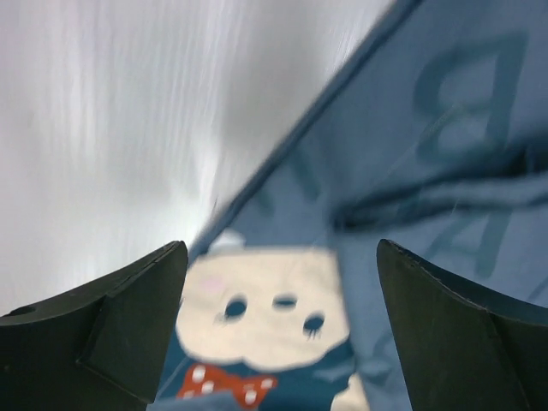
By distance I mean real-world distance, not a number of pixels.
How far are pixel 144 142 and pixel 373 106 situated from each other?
101 millimetres

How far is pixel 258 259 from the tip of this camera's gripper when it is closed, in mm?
43

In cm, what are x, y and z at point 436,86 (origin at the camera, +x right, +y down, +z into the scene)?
(6.7, -5.1, 14.0)

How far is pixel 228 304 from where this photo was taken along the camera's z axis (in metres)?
0.210

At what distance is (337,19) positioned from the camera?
12.3 cm

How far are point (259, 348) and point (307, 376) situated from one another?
0.202 ft

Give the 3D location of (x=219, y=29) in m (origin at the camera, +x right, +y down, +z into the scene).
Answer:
(-0.022, -0.065, 0.122)

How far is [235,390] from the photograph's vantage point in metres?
0.276

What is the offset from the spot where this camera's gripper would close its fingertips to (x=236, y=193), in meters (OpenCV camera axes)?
(-0.021, -0.025, 0.015)

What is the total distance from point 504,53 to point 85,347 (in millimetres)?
175

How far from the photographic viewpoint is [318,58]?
131 millimetres

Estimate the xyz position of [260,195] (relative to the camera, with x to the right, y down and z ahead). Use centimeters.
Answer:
(-0.9, -0.5, 16.5)

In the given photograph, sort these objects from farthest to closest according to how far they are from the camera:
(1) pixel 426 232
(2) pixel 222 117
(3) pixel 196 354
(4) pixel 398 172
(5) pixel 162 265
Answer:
(3) pixel 196 354
(1) pixel 426 232
(4) pixel 398 172
(2) pixel 222 117
(5) pixel 162 265

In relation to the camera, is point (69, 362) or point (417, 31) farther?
point (417, 31)

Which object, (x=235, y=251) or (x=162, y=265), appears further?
(x=235, y=251)

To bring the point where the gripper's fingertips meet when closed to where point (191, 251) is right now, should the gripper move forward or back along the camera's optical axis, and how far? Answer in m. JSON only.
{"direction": "forward", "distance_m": 0.034}

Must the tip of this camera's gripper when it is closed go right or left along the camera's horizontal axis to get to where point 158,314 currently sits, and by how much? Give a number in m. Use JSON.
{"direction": "left", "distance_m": 0.043}

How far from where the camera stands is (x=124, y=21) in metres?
0.119

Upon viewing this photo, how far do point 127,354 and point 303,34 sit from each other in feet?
0.403

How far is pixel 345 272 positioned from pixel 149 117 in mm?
136

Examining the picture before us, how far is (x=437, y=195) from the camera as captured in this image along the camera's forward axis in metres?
0.173

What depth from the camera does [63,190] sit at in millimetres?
156

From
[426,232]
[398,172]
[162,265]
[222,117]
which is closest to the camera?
[162,265]

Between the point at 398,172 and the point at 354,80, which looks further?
the point at 398,172

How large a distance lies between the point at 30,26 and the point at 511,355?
17.0cm

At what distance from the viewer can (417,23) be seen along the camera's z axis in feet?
0.411

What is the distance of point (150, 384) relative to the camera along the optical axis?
4.34 inches
